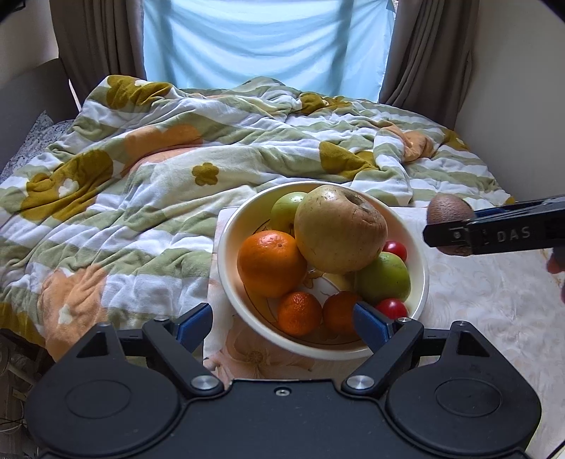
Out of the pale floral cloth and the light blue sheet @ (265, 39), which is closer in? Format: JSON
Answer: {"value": "pale floral cloth"}
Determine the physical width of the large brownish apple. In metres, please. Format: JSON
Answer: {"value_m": 0.067}
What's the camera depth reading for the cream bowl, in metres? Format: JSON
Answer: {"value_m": 0.218}
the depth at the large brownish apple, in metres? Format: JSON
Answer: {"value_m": 0.165}
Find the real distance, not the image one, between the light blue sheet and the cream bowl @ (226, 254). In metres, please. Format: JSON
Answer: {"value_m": 1.290}
